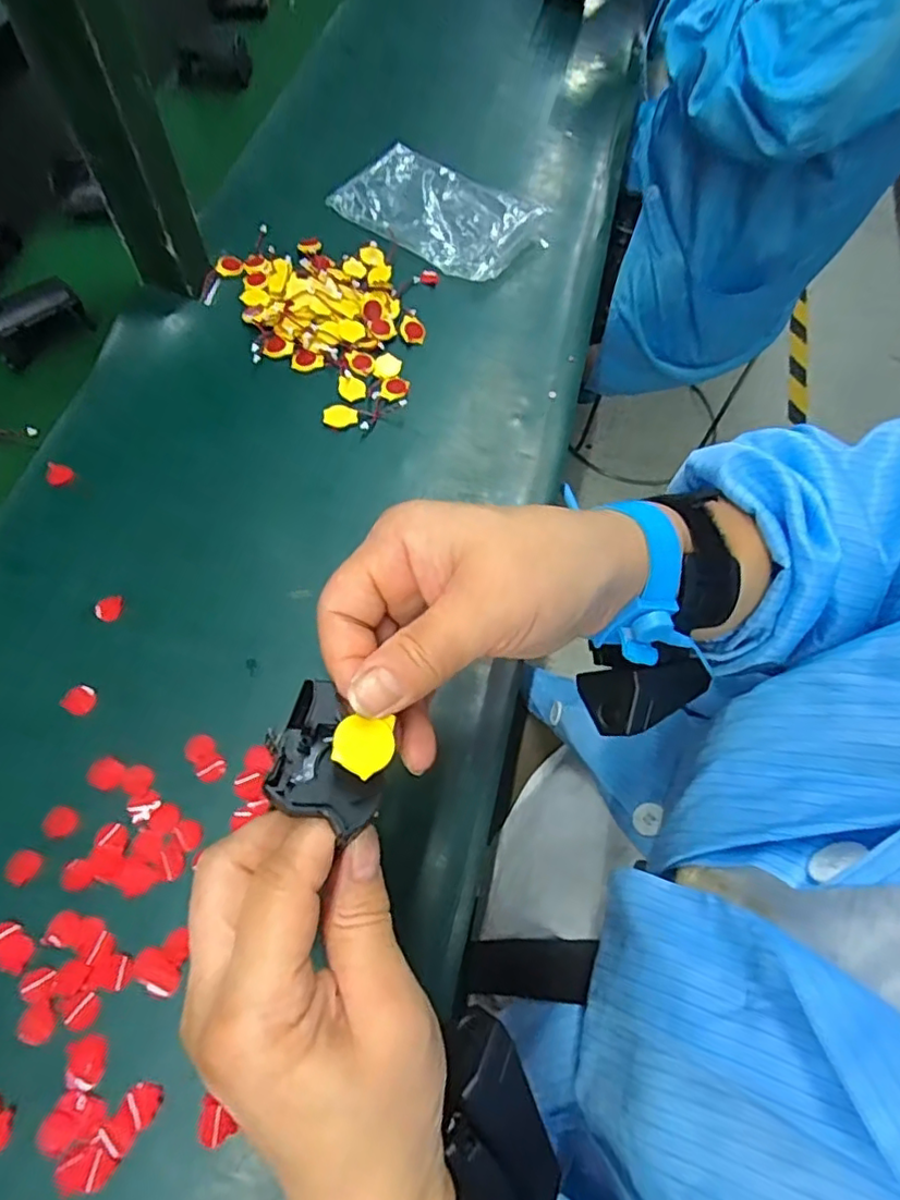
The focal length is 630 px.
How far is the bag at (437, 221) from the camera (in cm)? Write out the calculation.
Opposite edges: (365, 168), (547, 247)
True size: about 18.0 cm
Size in pixels = sqrt((547 - 365)^2 + (247 - 168)^2) = 198 px
Distance = focal length * true size / size in pixels = 630 * 18.0 / 198 = 57.3 cm
